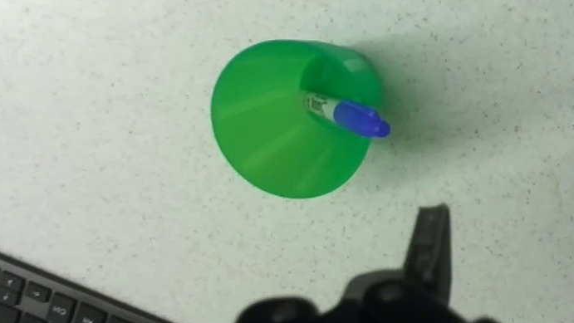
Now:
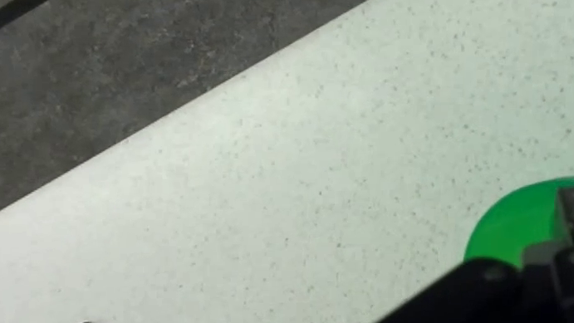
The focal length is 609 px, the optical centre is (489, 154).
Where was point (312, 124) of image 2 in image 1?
[104, 21]
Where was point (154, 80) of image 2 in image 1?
out of view
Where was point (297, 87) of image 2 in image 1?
out of view
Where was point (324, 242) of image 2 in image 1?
[116, 129]
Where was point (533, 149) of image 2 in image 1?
hidden
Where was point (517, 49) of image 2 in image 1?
out of view
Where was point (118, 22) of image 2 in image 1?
out of view
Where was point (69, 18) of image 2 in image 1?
out of view
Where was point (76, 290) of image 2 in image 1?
out of view
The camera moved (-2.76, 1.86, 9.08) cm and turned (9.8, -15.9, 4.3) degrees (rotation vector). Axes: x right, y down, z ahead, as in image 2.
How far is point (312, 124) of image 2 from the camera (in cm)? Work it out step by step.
Same point in image 1: (104, 21)
Lens distortion: small
Without the rotation = (104, 21) rotated by (-9.8, 15.9, -4.3) degrees = (310, 156)
Parallax in y = 156 - 124 = 32 px
Pixels from centre = 156 - 154 = 2 px
Depth = (focal length * move down - pixels from centre * move ahead) / parallax = (609 * 1.86 - 2 * 9.08) / 32 = (1132.74 - 18.16) / 32 = 1114.58 / 32 = 34.8 cm
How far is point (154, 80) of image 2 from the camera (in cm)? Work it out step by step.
Same point in image 1: out of view, so can't triangulate
Estimated depth ~ 159.7 cm
